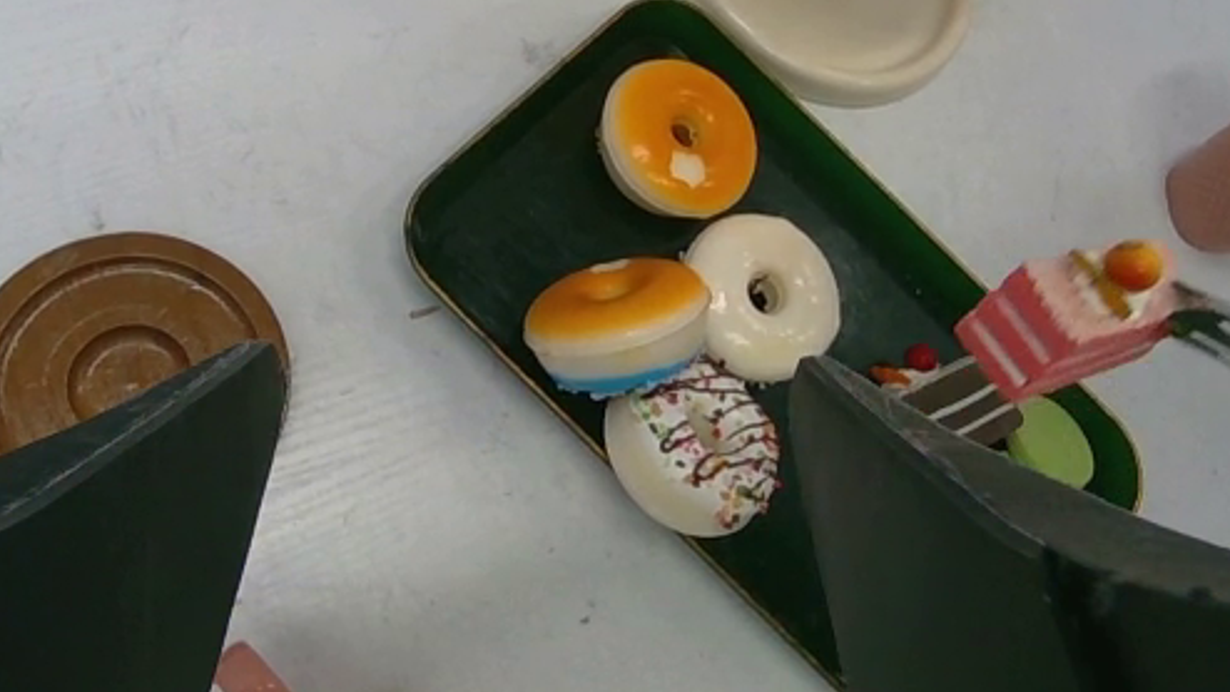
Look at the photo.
Q: If the pink cake slice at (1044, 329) were picked up and set down at the cream donut at (695, 449), which way would it have moved across the image: left or right? Answer in JSON.
A: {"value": "left"}
Q: Seen from the wrist camera, is moving the pink cake slice toward the layered donut at (616, 324) a move to the right or to the left? Answer in JSON.
A: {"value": "left"}
Q: Looking at the gripper camera image, is the layered donut at (616, 324) wider than 0.03 m? Answer in JSON.
A: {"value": true}
Q: Considering only the image's vertical axis, to reach the cream donut at (695, 449), which way does the layered donut at (616, 324) need to move? Answer in JSON.
A: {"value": "down"}
Q: Down or up in the picture: which way must the cream donut at (695, 449) go to end up at the pink cake slice? Answer in JSON.
A: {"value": "up"}
